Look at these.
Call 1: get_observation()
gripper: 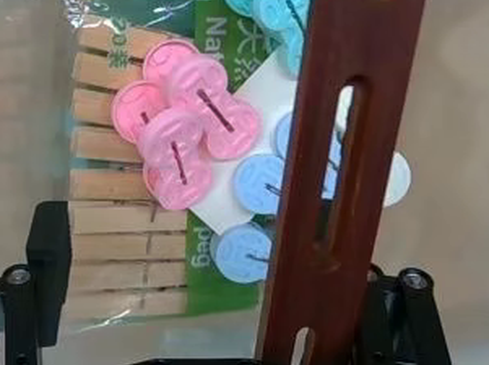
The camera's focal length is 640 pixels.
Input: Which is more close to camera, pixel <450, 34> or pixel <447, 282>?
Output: It looks like pixel <450, 34> is nearer.
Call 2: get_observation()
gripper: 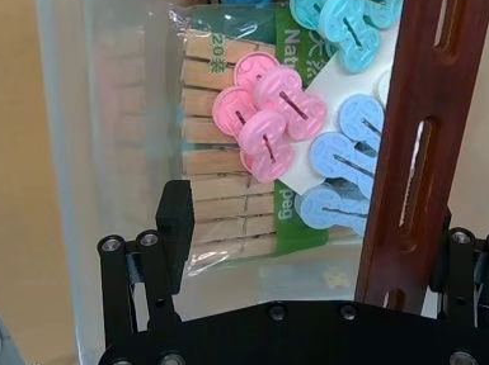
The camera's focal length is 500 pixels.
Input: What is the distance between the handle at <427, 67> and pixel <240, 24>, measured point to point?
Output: Around 14.5 cm.
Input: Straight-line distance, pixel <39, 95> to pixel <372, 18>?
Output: Looks like 19.4 cm.
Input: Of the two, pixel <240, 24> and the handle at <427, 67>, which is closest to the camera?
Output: The handle at <427, 67> is the nearer one.
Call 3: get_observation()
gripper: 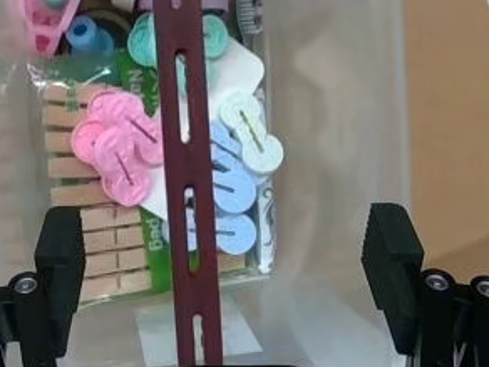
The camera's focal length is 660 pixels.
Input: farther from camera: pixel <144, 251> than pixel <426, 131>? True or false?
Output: false
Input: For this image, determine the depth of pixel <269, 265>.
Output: 44.2 cm from the camera.
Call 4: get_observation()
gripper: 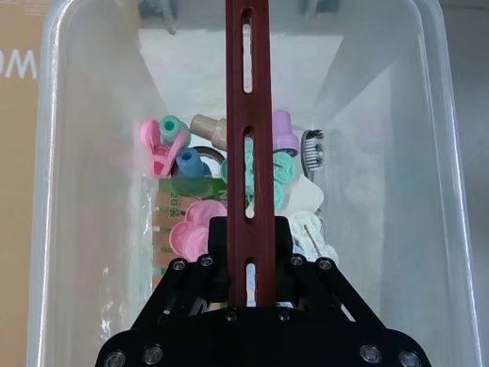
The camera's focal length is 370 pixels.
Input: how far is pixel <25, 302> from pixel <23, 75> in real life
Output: ~29.7 cm
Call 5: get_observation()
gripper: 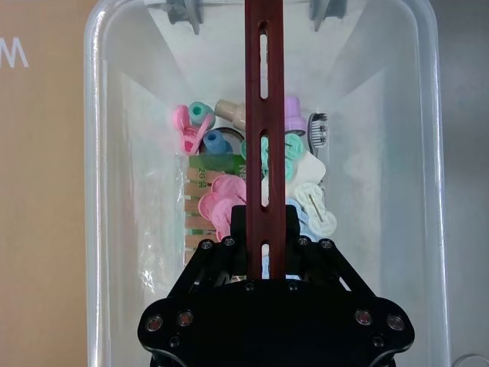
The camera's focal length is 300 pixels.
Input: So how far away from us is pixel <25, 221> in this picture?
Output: The depth is 41.2 cm.
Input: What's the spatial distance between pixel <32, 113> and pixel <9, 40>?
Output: 9.4 cm
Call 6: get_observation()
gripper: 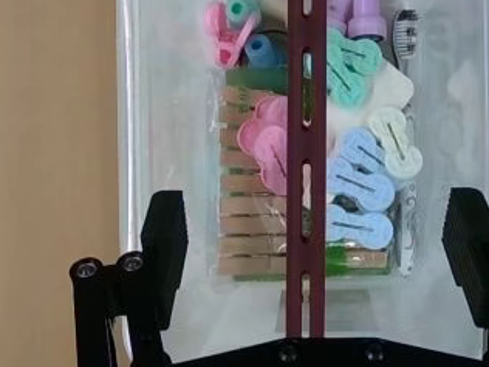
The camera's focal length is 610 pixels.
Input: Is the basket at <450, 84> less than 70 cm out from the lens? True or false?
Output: true
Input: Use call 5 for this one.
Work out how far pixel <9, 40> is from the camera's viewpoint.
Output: 38.3 cm.
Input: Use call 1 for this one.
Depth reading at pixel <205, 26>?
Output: Maybe 26.5 cm.
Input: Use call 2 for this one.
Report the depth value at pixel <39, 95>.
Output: Pixel <39, 95> sits about 29.3 cm away.
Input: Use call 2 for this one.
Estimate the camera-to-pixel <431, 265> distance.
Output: Pixel <431, 265> sits about 15.1 cm away.
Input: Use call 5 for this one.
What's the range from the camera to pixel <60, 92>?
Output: 39.2 cm.
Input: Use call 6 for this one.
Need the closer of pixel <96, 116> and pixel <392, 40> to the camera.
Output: Pixel <392, 40> is the nearer one.
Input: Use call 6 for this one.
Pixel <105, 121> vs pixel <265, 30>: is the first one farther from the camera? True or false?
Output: true
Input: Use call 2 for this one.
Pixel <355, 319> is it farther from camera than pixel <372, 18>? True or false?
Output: false
